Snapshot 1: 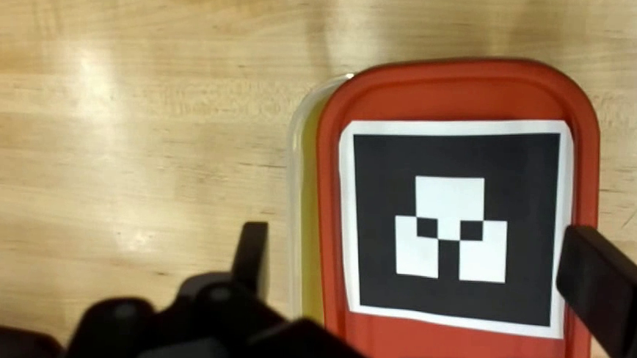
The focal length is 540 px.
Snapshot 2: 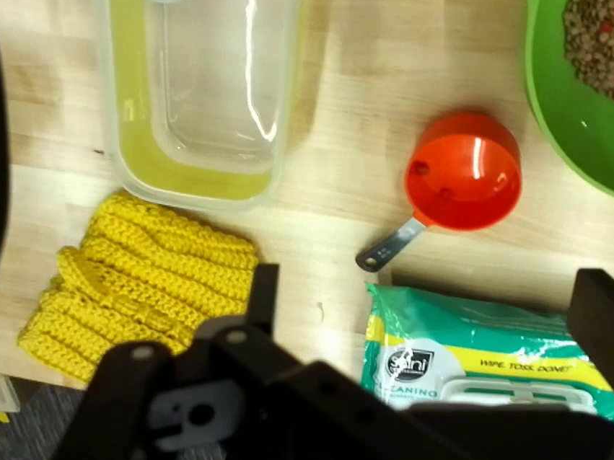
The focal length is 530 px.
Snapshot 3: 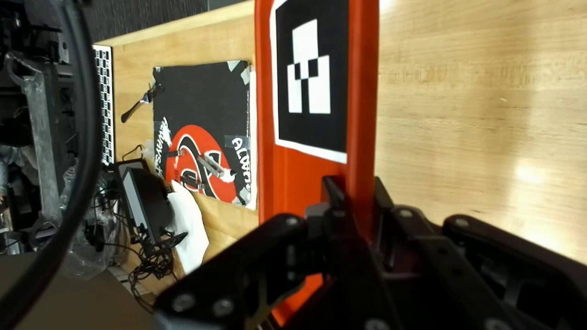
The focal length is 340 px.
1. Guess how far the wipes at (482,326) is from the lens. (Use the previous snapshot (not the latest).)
14.5 inches
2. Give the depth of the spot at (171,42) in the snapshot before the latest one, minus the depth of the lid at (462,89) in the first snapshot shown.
5.7 inches
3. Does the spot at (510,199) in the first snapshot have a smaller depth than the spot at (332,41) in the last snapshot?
No
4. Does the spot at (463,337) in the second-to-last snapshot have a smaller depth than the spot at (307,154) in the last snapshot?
No
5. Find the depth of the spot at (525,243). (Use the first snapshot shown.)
9.0 inches
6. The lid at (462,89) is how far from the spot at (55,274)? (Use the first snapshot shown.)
12.6 inches
